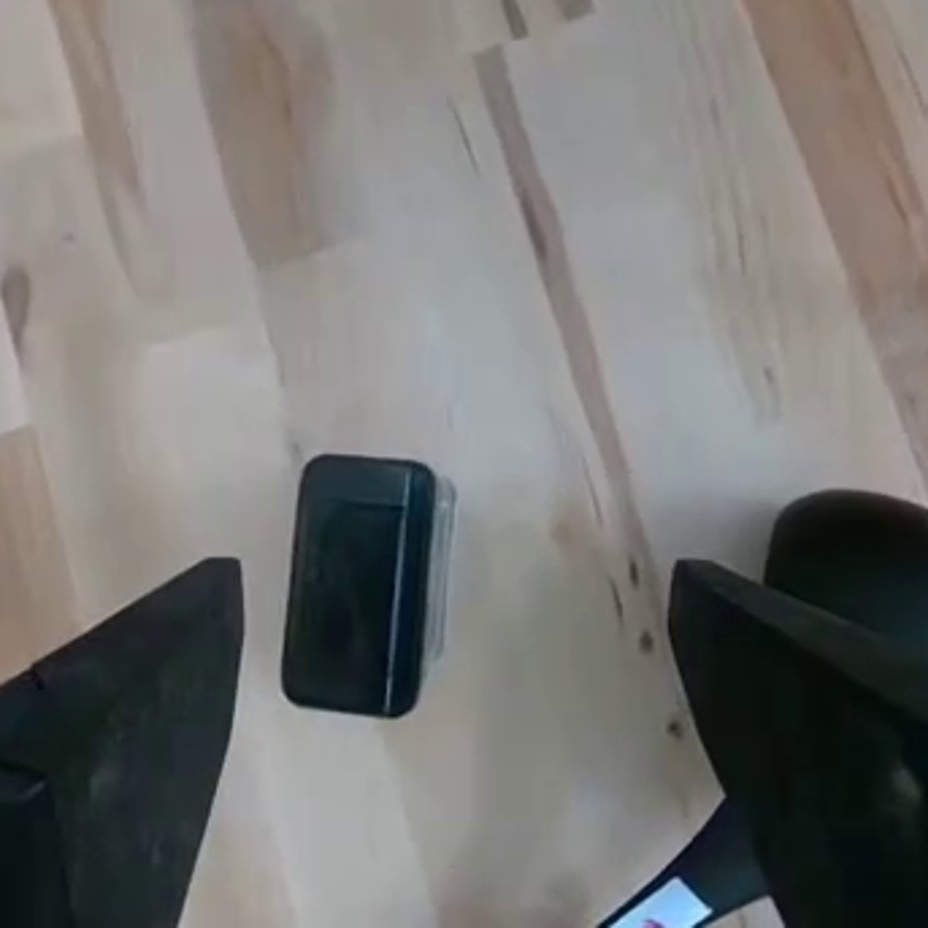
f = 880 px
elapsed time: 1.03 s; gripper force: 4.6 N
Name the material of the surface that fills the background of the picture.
Light wood with darker streaks
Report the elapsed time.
1.03 s
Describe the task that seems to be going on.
The open gripper seems to be positioned to pick up a small dark box-like object.
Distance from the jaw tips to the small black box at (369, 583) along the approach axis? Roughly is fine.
Estimated 8 cm.
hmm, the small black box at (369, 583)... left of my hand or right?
From what I can see, left.
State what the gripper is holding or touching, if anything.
Nothing
